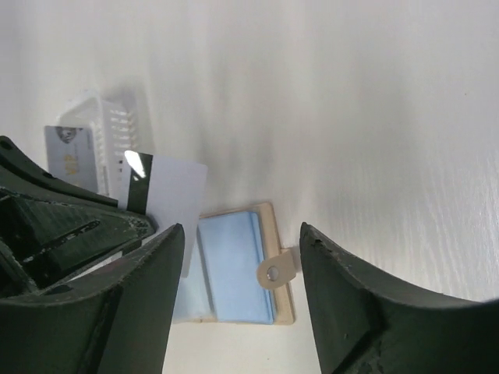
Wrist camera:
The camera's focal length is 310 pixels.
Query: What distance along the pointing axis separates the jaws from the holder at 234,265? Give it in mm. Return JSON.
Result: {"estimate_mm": 44}
